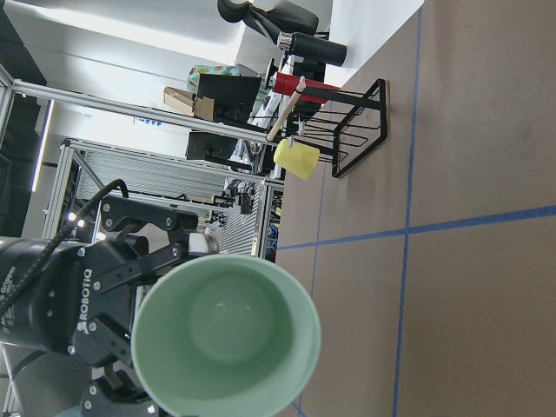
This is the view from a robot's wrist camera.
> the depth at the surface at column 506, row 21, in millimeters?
That's 493 millimeters.
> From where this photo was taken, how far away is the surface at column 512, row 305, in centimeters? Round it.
Roughly 42 centimeters.
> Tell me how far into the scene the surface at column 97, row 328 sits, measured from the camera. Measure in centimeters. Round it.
It's 25 centimeters away.
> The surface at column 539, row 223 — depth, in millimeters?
Roughly 403 millimeters.
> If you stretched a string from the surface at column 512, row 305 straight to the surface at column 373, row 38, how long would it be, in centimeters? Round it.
Roughly 92 centimeters in a straight line.
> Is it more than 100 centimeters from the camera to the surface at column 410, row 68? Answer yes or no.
no
